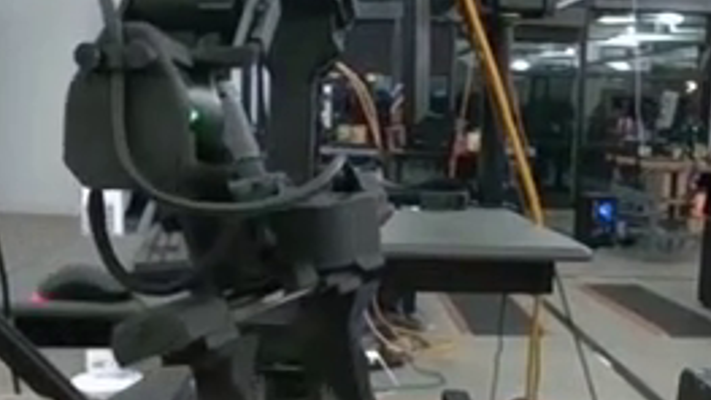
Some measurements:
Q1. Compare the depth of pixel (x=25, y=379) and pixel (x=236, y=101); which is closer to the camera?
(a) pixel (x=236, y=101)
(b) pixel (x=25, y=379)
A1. (a) pixel (x=236, y=101)

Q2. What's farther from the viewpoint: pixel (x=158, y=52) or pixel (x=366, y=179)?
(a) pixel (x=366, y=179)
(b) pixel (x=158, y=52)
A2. (a) pixel (x=366, y=179)

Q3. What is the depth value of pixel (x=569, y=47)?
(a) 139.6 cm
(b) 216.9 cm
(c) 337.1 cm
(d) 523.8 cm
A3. (d) 523.8 cm

